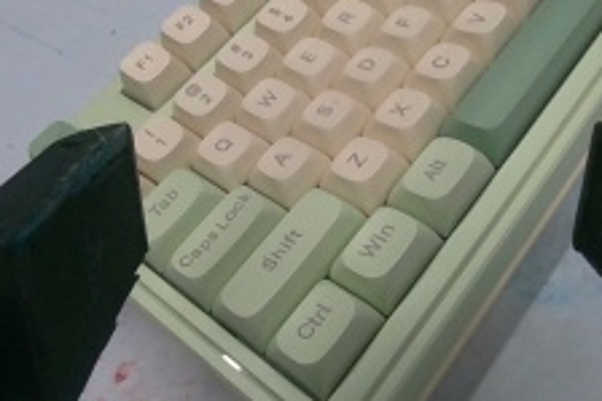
breadth of the Ctrl key at (x=329, y=329) ... 22 mm
estimated 3D distance, the keyboard at (x=364, y=95) to the Ctrl key at (x=329, y=329) ... 69 mm
proximity winner the keyboard vs the Ctrl key at (x=329, y=329) ... the Ctrl key
